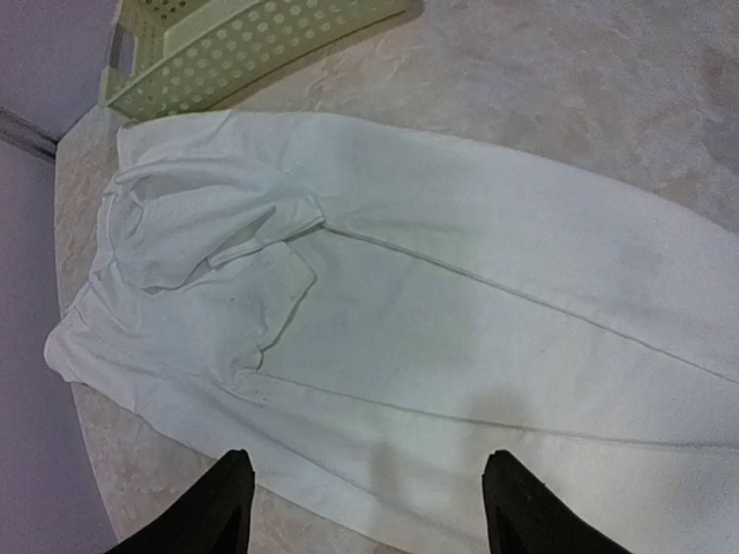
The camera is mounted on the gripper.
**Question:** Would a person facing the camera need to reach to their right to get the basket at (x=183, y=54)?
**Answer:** yes

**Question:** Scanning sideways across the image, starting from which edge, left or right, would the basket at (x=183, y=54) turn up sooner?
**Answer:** left

